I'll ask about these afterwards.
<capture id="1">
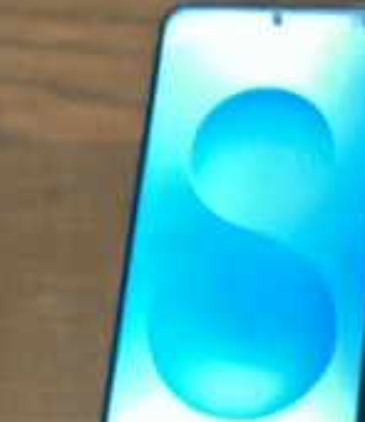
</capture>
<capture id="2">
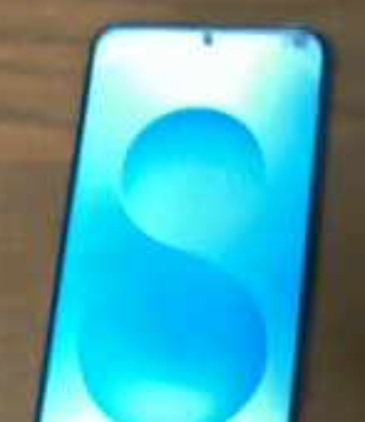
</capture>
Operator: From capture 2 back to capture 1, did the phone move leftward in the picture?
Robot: no
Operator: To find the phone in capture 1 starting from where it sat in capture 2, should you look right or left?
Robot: right
